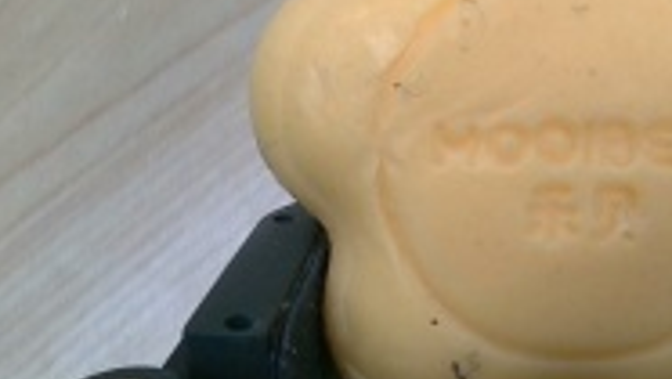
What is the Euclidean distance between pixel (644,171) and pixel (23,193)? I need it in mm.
131
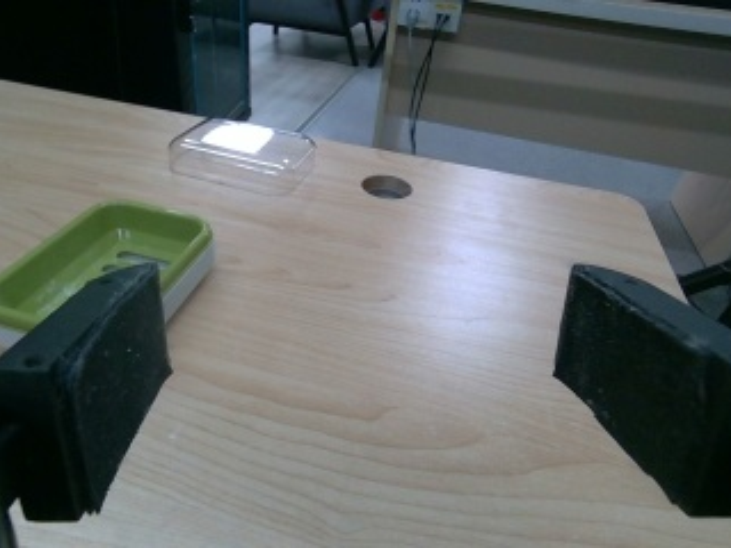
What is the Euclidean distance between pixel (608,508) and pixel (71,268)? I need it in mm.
341
